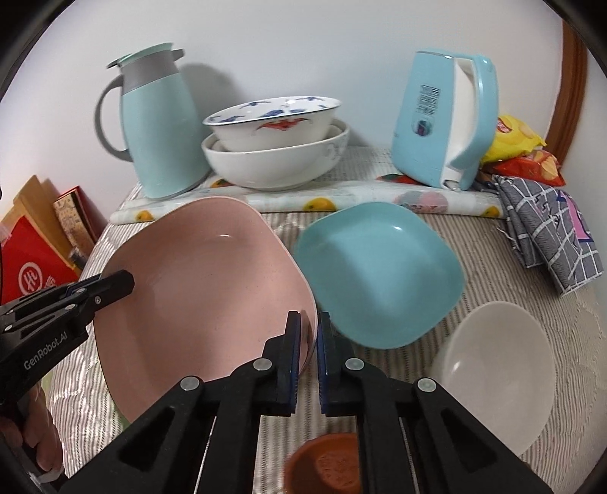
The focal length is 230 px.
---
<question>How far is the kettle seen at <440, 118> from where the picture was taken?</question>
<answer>8.7 inches</answer>
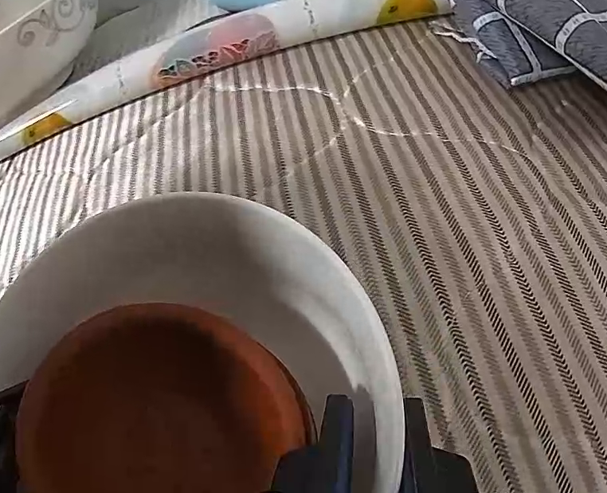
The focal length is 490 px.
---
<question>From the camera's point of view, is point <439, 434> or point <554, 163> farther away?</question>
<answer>point <554, 163></answer>
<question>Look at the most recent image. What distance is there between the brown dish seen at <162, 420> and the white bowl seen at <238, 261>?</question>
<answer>1.9 inches</answer>
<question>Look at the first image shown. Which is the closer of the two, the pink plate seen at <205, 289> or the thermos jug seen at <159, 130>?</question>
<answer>the pink plate</answer>
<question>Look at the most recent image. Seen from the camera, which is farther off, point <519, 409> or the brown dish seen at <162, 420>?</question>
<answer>point <519, 409></answer>
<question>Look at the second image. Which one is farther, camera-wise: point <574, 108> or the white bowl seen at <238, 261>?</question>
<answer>point <574, 108></answer>
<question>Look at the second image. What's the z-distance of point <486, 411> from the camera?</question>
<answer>5.9 inches</answer>
